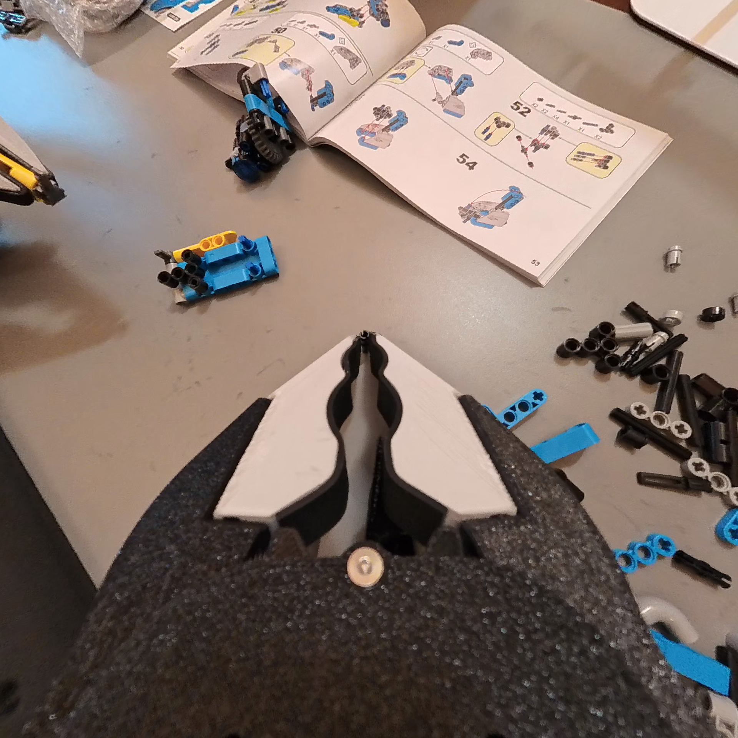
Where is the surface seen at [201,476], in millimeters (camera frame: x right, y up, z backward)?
(-38, -25, -71)

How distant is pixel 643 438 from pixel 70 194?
0.389 meters

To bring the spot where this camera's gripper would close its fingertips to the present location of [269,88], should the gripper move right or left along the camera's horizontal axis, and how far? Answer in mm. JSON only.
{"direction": "left", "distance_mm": 59}

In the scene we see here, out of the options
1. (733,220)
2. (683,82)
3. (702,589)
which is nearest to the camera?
(702,589)

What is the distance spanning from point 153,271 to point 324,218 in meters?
0.115

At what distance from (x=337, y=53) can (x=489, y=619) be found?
300 millimetres

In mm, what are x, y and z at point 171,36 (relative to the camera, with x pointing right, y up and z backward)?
(-180, 302, -282)

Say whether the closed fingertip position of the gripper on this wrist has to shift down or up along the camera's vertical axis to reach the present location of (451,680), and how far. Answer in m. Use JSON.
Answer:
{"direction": "down", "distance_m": 0.055}

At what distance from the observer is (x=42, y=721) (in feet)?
0.132

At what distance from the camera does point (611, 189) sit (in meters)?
0.174

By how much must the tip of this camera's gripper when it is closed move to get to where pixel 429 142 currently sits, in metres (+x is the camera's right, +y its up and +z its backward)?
(0.039, 0.126, -0.040)

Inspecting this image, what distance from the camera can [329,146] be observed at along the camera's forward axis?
0.215 m

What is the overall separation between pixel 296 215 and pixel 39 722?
216mm

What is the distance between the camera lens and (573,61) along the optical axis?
0.211 meters

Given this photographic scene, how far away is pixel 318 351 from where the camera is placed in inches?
6.64

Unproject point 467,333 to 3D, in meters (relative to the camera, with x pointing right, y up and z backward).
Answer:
(0.051, 0.018, -0.161)

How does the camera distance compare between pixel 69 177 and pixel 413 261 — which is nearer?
pixel 413 261

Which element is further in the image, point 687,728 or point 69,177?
point 69,177

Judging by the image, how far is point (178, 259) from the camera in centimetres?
18.4

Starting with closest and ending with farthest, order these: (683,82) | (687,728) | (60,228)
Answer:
(687,728) → (683,82) → (60,228)

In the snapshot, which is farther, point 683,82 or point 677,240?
point 683,82

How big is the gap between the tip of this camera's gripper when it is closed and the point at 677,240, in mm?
171

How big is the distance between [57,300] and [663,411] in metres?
0.345

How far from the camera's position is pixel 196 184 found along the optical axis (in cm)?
22.0

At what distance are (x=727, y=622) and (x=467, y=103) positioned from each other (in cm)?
28.4

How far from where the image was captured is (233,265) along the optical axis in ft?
0.615

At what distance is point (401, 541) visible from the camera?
0.135 metres
